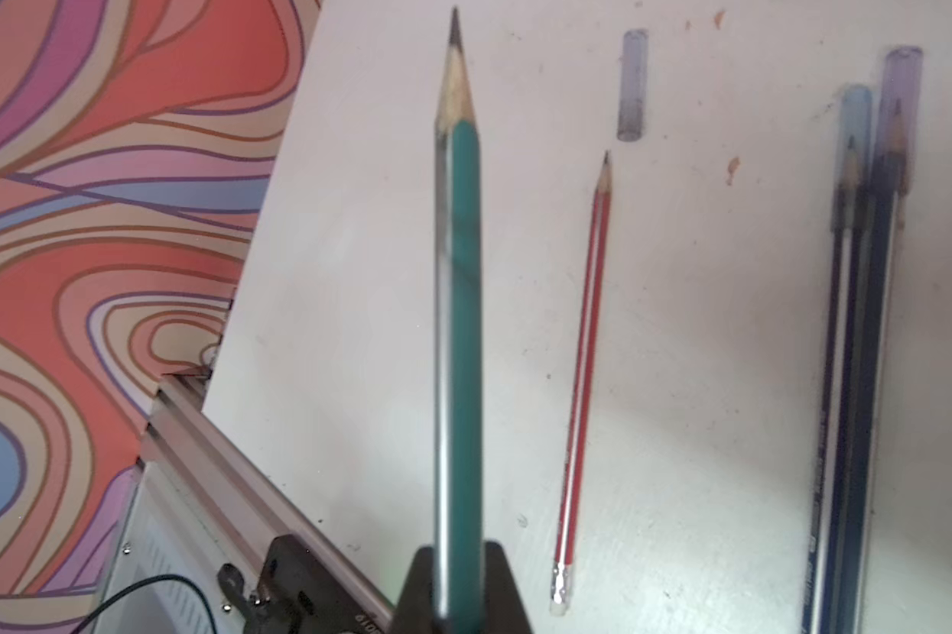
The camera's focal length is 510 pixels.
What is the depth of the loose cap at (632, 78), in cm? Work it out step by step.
Physical span ≈ 5.2 cm
Edges: (630, 142), (635, 29)
Apparent span = √((635 − 630)² + (142 − 29)²) = 113 px
Distance = focal length × physical span / apparent span = 510 × 5.2 / 113 = 23.5 cm
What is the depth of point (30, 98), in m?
0.351
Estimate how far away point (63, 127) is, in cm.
36.7
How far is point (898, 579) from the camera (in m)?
0.157
